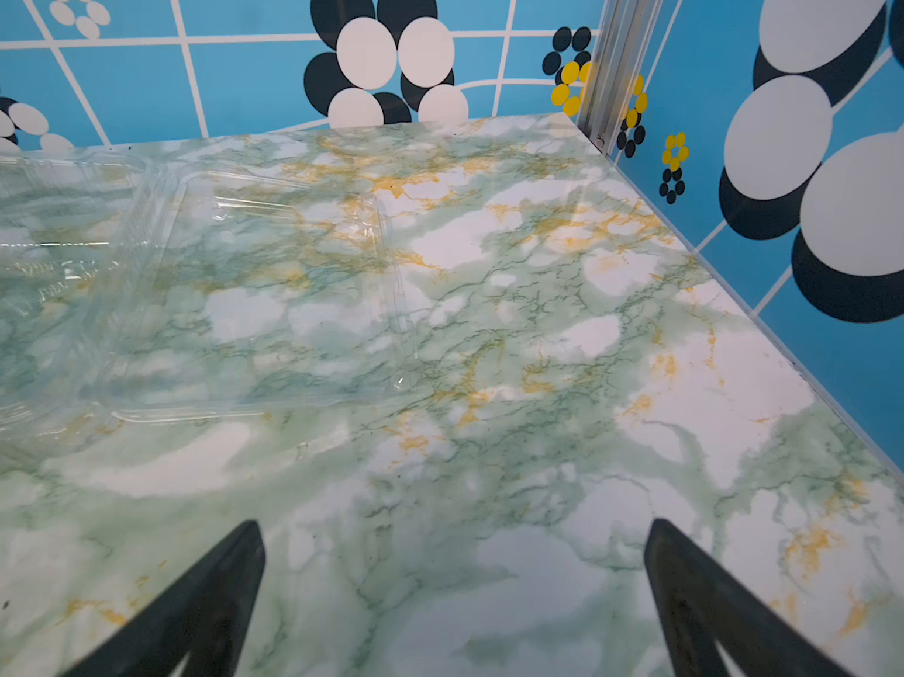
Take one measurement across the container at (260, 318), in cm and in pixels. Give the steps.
True size: about 16.6 cm
Edge pixels: (126, 296), (397, 273)
Size in the image = sqrt((397 - 126)^2 + (296 - 273)^2) = 272 px
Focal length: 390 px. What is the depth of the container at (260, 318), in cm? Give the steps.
Depth = focal length * true size / size in the image = 390 * 16.6 / 272 = 23.8 cm
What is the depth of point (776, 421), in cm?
20.5
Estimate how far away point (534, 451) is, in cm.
18.8
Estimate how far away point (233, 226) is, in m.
0.286
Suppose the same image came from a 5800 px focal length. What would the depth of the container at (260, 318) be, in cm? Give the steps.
Depth = focal length * true size / size in the image = 5800 * 16.6 / 272 = 354.0 cm
